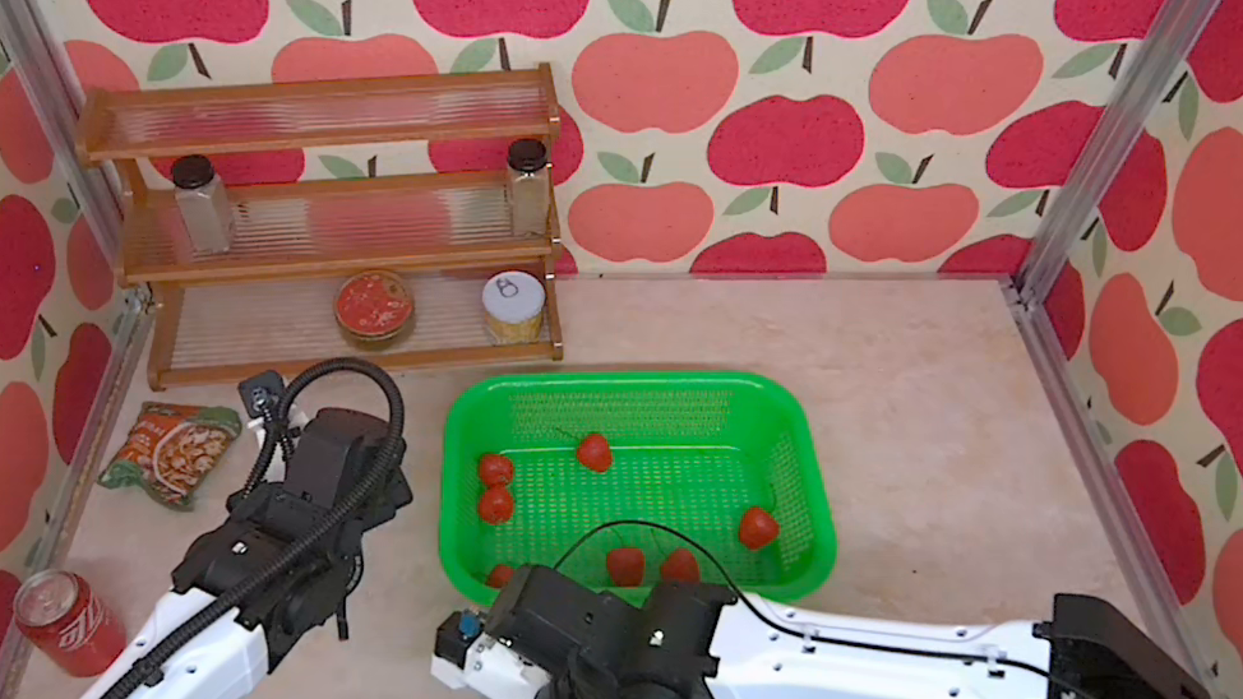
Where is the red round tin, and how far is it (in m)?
(372, 310), 1.140 m
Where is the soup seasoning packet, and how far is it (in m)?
(172, 450), 1.042 m
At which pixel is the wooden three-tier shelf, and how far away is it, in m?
(337, 222), 1.184 m
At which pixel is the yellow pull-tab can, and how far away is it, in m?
(514, 302), 1.125 m
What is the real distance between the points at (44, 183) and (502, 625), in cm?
78.8
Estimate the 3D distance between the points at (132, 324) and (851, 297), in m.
0.956
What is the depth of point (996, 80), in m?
1.056
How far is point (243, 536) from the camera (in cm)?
57.4
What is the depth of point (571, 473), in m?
1.043
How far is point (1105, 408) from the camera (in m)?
1.117
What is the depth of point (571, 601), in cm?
61.9
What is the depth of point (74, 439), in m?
1.130
